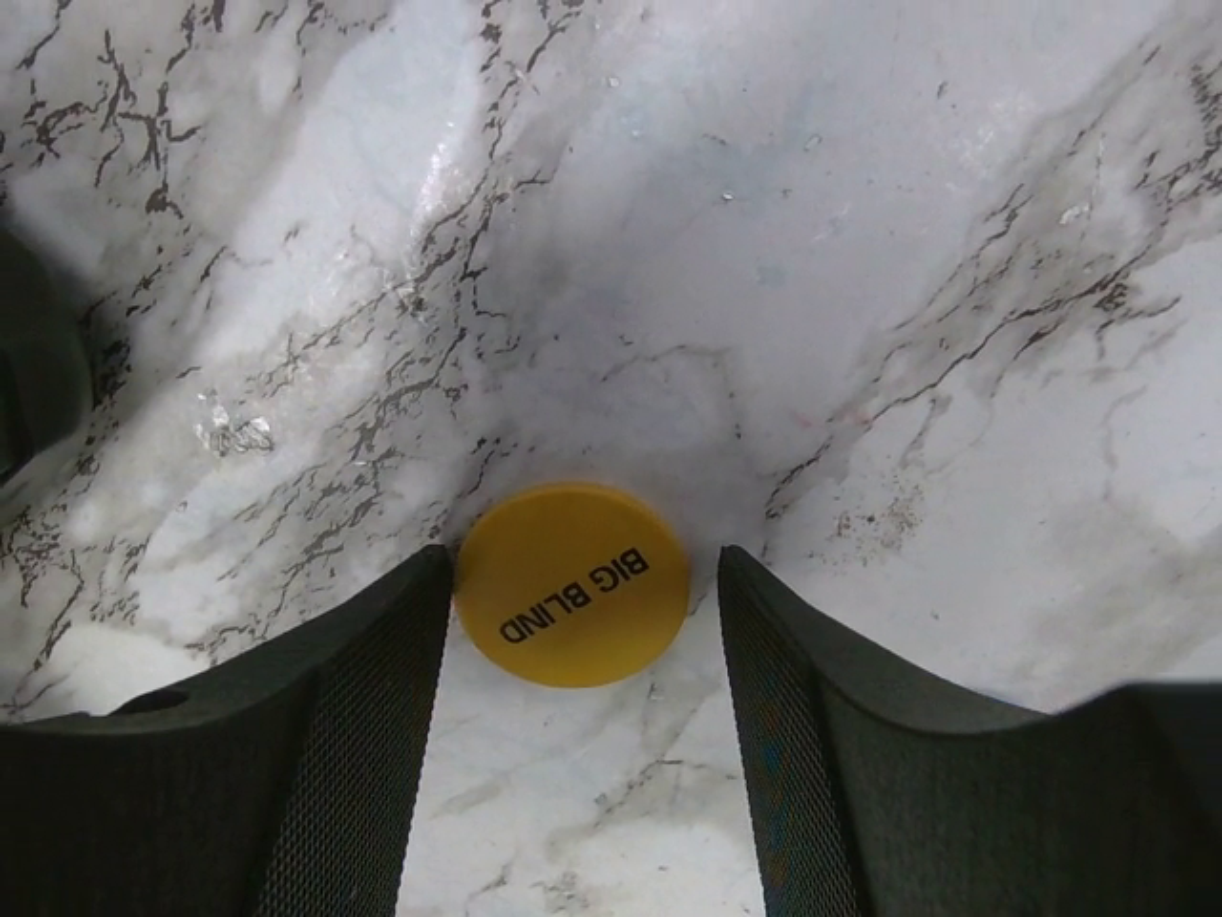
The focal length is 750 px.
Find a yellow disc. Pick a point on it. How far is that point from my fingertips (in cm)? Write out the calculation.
Where the fingertips would meet: at (583, 562), depth ≈ 14.9 cm
Yellow disc: at (569, 591), depth ≈ 15.2 cm
Forward = object depth − fingertip depth = 15.2 − 14.9 = 0.3 cm
Right of the fingertips ≈ -0.3 cm
Down from the fingertips ≈ 0.6 cm
Distance = √(forward² + right² + down²) = √(0.3² + (-0.3)² + 0.6²) = 0.7 cm
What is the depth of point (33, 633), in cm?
15.9
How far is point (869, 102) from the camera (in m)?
0.118
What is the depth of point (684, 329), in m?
0.133
